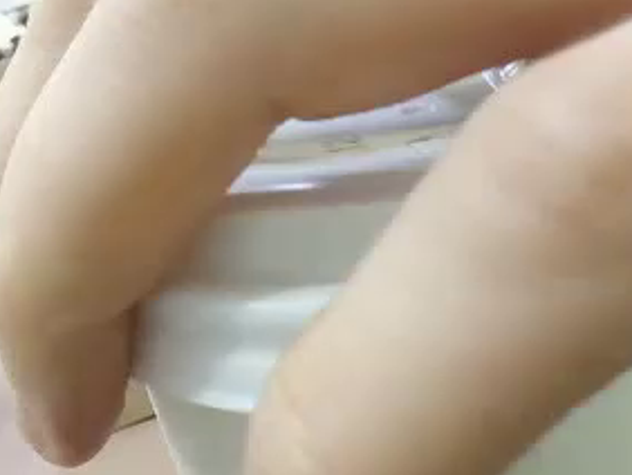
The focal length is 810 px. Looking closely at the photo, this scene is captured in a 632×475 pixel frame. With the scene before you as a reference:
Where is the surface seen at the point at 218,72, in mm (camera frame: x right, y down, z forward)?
(-8, -13, 65)

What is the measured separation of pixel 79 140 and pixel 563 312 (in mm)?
43

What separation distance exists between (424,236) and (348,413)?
0.014 m

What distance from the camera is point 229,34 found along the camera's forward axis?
64mm

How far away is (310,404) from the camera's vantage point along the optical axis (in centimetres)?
6.2

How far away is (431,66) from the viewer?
6.6cm

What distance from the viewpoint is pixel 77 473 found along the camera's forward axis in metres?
0.434

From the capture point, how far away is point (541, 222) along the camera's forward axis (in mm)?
52

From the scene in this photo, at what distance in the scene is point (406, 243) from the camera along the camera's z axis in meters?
0.059

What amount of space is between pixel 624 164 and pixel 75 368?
2.32 inches

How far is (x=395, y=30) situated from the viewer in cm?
6.3

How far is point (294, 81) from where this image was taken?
0.218ft

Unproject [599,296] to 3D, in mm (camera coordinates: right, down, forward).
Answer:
(19, 4, 53)

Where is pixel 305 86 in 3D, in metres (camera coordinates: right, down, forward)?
(-0.001, -0.012, 0.067)

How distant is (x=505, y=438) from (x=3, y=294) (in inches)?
1.99

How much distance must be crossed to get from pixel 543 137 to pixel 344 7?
0.020m

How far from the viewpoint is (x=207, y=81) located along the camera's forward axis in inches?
2.58

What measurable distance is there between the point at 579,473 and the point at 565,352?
0.028 meters
